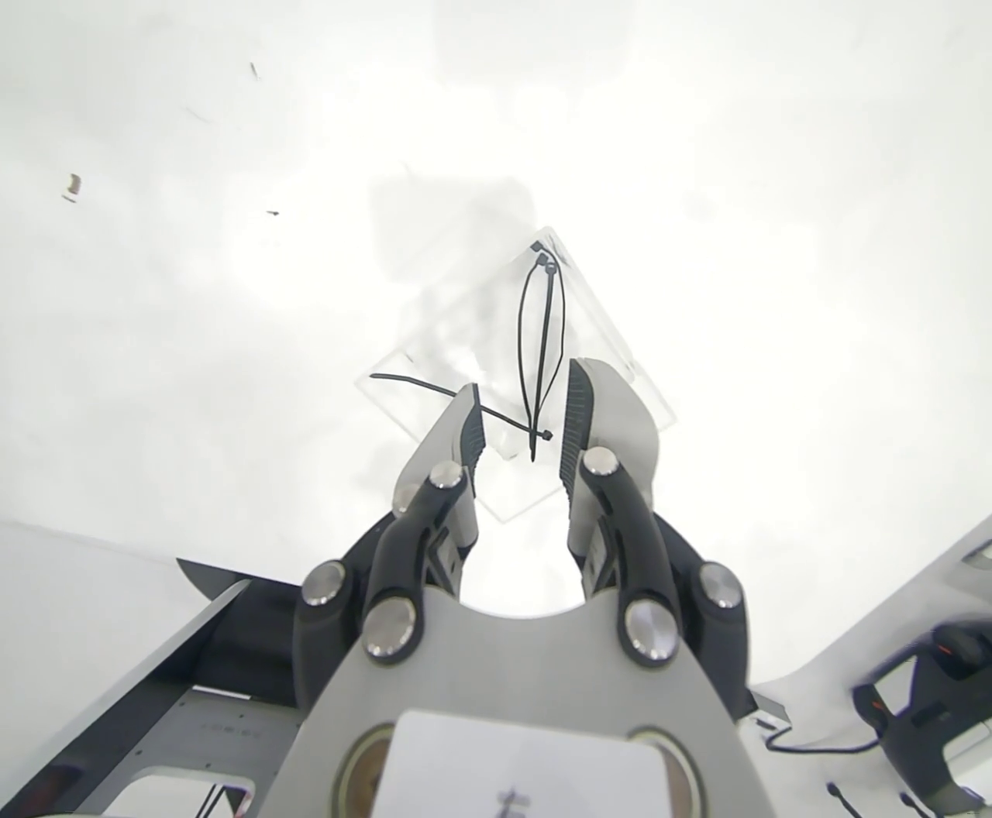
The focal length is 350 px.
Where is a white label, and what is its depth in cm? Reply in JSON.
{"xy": [446, 765], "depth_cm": 4.1}
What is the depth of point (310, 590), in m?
0.069
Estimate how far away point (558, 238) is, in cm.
15.0
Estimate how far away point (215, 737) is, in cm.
45.0
